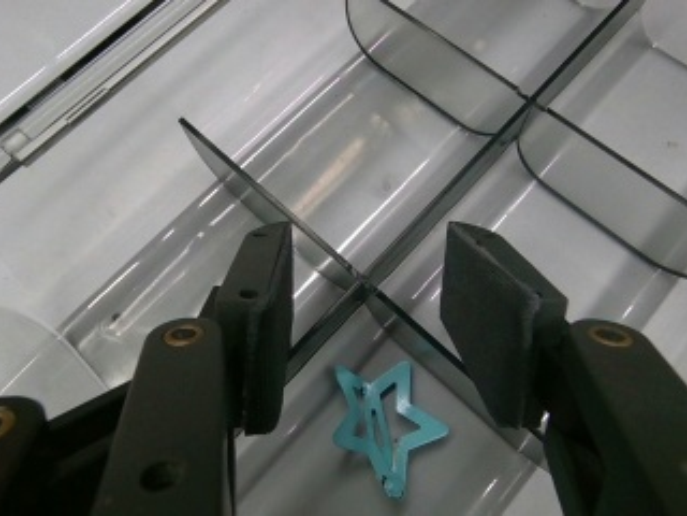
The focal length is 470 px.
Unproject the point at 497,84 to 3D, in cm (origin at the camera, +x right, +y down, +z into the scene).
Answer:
(3.7, -4.2, 11.4)

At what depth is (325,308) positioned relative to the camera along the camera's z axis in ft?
0.396

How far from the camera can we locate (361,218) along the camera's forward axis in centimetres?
12.8

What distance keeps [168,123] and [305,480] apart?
0.108 m

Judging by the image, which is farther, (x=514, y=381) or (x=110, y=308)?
(x=110, y=308)

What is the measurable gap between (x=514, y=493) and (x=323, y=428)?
1.82 inches

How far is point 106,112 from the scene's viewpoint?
5.67 inches

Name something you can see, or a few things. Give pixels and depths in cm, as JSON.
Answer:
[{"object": "teal star hair clip", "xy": [387, 426], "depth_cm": 10.9}]

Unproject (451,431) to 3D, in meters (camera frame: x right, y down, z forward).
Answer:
(0.026, 0.041, 0.111)

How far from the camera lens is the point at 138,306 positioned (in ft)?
0.404

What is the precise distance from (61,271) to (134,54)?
7.5cm

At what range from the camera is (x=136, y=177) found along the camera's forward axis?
136 mm

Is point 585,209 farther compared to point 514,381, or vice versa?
point 585,209

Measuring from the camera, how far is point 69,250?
130 millimetres

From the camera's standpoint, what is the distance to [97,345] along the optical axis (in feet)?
0.393

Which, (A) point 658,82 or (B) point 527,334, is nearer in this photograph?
(B) point 527,334

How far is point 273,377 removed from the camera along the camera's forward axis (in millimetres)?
66

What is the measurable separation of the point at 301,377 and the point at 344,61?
96 mm
